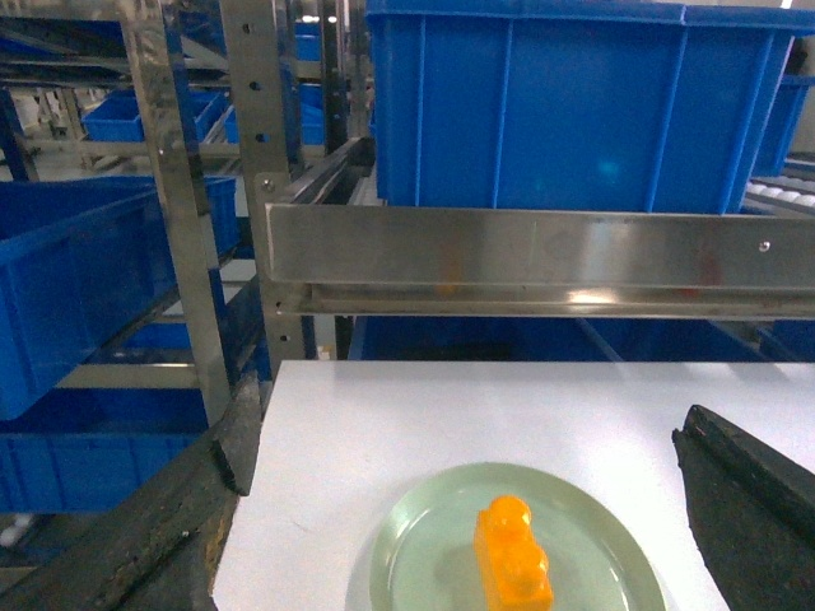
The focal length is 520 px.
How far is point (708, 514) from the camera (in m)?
0.10
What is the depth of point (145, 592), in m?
0.07
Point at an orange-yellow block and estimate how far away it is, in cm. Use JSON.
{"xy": [513, 563], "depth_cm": 29.7}
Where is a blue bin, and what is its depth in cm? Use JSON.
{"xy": [553, 105], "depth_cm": 41.1}
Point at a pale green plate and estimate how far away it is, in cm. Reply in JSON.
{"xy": [423, 569], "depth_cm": 34.1}
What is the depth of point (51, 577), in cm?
6.3
